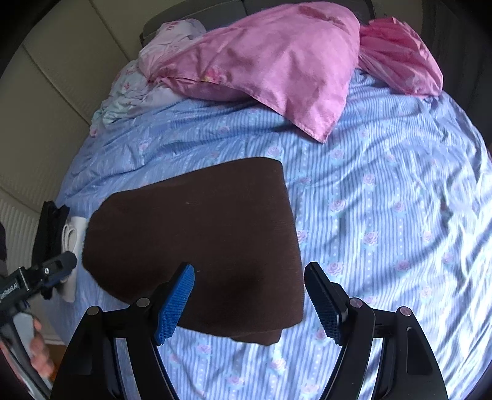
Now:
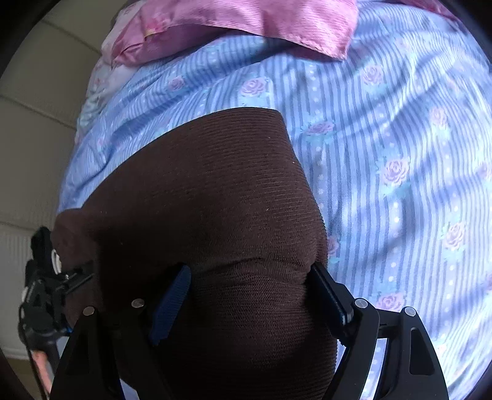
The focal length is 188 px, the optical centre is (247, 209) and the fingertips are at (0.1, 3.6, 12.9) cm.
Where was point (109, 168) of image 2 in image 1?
[154, 173]
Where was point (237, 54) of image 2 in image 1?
[266, 124]
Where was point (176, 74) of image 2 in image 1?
[226, 124]
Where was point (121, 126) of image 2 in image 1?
[172, 143]
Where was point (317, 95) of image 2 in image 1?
[305, 163]
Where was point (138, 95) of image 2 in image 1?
[191, 126]
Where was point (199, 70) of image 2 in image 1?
[241, 127]
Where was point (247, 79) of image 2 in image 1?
[271, 145]
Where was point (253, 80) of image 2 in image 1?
[274, 147]
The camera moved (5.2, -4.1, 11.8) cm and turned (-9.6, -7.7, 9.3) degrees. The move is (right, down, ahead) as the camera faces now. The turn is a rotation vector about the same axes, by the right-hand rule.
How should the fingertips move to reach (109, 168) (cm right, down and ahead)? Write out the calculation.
In image 1: (154, 173)
Lens distortion: too large to triangulate
Estimated depth ≈ 22.9 cm
Right of the camera ≈ -21.5 cm
Down from the camera ≈ -6.5 cm
Offset = (right, down, depth) - fingertips = (-21.5, -6.5, 22.9) - (0.1, 3.6, 12.9) = (-21.6, -10.1, 10.0) cm
Would the fingertips close on that exact spot? no
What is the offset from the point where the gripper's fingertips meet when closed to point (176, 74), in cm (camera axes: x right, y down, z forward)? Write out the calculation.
In image 1: (226, 124)
Lens distortion: too large to triangulate
Estimated depth ≈ 15.7 cm
Right of the camera ≈ -7.9 cm
Down from the camera ≈ -15.0 cm
Offset = (right, down, depth) - fingertips = (-7.9, -15.0, 15.7) - (0.1, 3.6, 12.9) = (-8.0, -18.6, 2.8) cm
Would the fingertips close on that exact spot? no
